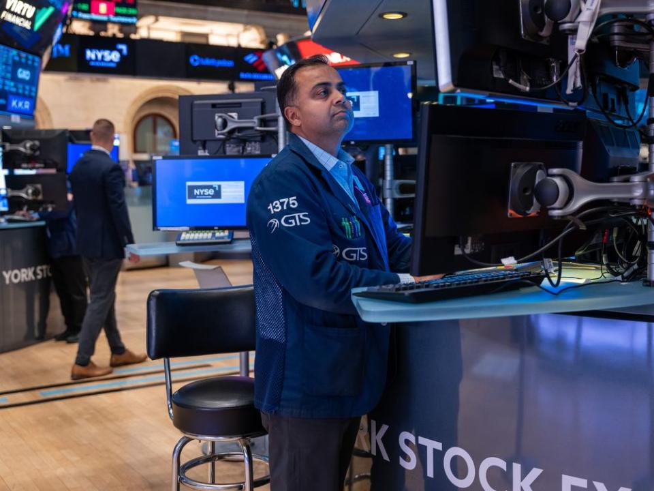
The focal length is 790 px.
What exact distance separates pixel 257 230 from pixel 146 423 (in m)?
2.48

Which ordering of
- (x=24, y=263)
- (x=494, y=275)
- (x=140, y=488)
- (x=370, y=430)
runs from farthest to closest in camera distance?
(x=24, y=263) → (x=140, y=488) → (x=370, y=430) → (x=494, y=275)

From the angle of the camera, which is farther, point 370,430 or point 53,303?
point 53,303

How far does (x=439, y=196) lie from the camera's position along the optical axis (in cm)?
154

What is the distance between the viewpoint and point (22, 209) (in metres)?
6.40

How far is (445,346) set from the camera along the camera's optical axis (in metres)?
2.04

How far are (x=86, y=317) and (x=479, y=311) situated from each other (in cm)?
395

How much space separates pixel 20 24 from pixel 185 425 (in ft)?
16.7

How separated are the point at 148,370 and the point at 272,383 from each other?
3448mm

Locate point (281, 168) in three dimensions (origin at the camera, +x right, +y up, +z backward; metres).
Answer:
(-0.11, 0.19, -1.91)

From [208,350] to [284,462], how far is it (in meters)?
0.73

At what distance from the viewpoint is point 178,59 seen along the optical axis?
11922 mm

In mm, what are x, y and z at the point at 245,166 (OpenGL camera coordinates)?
(-393, 380, -3820)

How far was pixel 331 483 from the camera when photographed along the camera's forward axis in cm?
196

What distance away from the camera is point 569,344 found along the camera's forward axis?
1807mm

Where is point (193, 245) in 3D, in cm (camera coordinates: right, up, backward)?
(-61, 0, -362)

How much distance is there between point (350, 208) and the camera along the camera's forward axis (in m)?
1.96

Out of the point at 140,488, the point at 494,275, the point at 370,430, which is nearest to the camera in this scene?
the point at 494,275

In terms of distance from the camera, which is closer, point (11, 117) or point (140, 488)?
point (140, 488)

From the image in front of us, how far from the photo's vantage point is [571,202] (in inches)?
62.7

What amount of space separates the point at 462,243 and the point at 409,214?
8.03ft

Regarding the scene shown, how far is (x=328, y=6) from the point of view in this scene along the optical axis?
3301 mm
